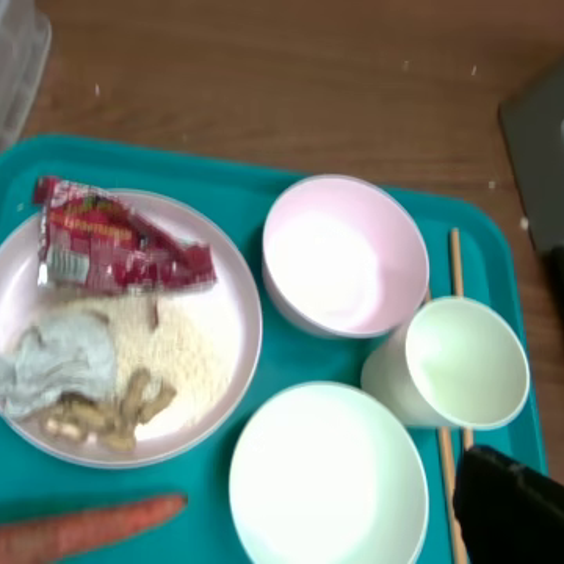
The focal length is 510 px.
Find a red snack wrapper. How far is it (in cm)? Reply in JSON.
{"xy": [110, 253], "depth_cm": 34.7}
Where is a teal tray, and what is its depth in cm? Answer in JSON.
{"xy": [30, 486], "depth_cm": 30.3}
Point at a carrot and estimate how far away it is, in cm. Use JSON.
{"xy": [47, 539], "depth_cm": 27.4}
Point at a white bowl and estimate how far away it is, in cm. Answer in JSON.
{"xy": [329, 491], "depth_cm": 32.8}
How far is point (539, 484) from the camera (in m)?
0.075
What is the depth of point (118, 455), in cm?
30.7
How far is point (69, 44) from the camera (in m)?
0.431
